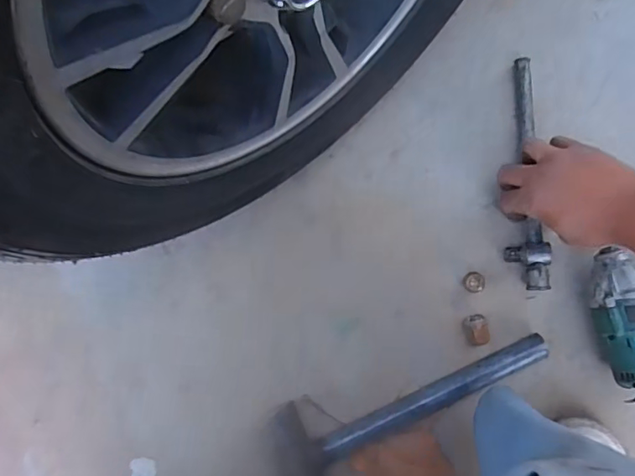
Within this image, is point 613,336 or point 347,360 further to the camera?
point 347,360

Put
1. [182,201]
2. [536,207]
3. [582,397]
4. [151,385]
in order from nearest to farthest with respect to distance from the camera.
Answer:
[182,201], [536,207], [582,397], [151,385]

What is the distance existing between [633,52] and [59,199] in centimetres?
54.5

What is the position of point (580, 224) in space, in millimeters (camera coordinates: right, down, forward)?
(217, -11, 419)

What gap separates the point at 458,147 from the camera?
1.814ft

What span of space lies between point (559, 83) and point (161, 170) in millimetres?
407

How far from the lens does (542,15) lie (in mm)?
524

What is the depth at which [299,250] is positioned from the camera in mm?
575

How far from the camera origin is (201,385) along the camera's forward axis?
0.587 meters

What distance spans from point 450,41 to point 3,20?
1.517 ft

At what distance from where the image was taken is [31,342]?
0.614 meters

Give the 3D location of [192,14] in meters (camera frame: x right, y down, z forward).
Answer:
(-0.064, -0.116, 0.275)

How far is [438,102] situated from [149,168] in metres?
0.336

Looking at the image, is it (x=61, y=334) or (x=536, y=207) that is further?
(x=61, y=334)

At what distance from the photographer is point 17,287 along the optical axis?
61.3 cm

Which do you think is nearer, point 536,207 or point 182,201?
point 182,201

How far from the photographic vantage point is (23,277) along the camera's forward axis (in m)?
0.612

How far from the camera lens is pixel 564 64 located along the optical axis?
1.726 feet

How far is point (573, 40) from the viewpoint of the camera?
527 mm

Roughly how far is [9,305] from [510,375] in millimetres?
556

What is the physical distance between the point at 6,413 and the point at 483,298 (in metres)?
0.544

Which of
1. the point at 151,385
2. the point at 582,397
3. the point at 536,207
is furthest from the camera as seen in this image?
the point at 151,385

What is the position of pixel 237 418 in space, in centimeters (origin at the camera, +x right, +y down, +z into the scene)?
(-8.6, 19.6, 57.3)
